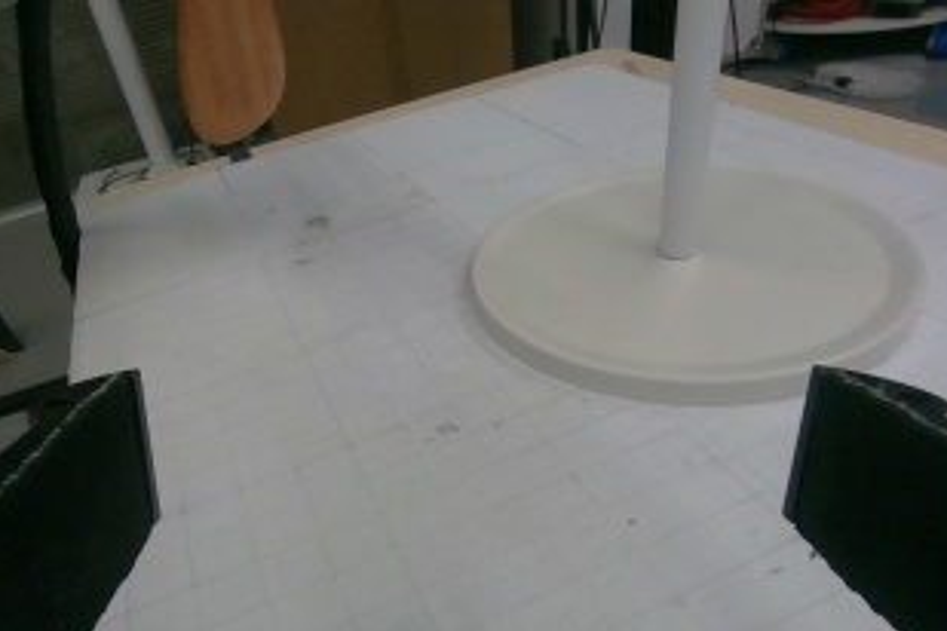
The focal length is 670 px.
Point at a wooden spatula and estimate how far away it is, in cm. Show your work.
Location: (237, 111)
Endpoints: (182, 71), (283, 71)
Size in pixels = 283 - 182 = 101 px
Real size ~ 5.4 cm
Depth = focal length * real size / size in pixels = 670 * 5.4 / 101 = 35.8 cm
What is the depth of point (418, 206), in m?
0.465
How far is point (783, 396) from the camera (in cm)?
25.2
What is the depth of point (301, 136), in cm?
66.4
